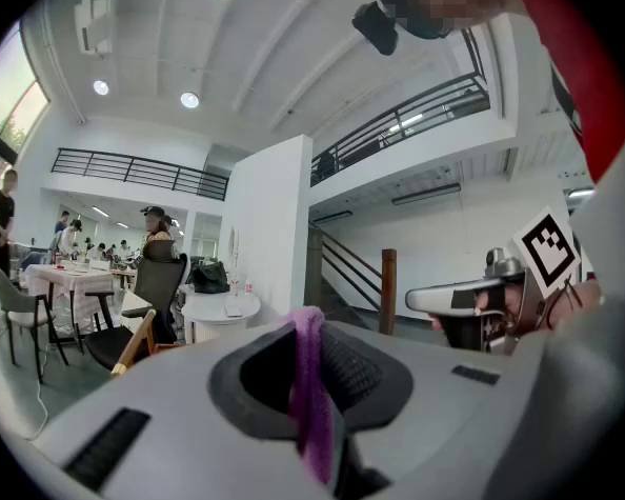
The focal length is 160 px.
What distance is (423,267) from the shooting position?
2522mm

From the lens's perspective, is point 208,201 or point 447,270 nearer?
point 447,270

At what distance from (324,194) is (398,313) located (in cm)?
269.4

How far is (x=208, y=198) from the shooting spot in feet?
12.249

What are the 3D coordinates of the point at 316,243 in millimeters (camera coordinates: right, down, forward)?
(24, -41, 1016)

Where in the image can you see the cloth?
[310,398]

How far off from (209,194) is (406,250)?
5.065 m

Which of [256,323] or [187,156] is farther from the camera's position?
[187,156]

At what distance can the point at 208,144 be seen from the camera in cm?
373.0

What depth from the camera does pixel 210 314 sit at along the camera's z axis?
63.0cm

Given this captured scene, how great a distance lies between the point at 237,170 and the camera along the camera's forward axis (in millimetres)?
3323

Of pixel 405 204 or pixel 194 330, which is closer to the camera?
pixel 194 330

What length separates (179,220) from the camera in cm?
361.2

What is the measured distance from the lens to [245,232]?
5.941ft

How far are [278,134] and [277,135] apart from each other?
0.222 ft

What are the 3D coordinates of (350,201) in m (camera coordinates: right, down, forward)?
(0.845, -1.056, 3.339)

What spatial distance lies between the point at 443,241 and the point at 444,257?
271 millimetres

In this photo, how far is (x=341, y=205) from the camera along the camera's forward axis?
359.7 cm
